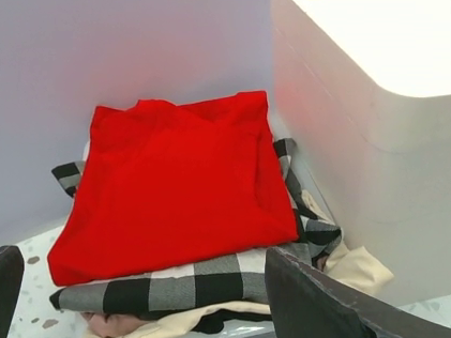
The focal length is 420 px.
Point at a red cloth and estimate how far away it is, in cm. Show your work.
Position in the image: (181, 187)
Edges: (75, 197), (277, 163)
Size in the image = sqrt((277 - 75)^2 + (197 - 163)^2) = 205 px
Actual size: about 23.6 cm
Depth = focal length * actual size / size in the image = 420 * 23.6 / 205 = 48.4 cm
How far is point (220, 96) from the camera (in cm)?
62.8
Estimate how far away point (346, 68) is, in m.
0.320
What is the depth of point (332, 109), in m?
0.365
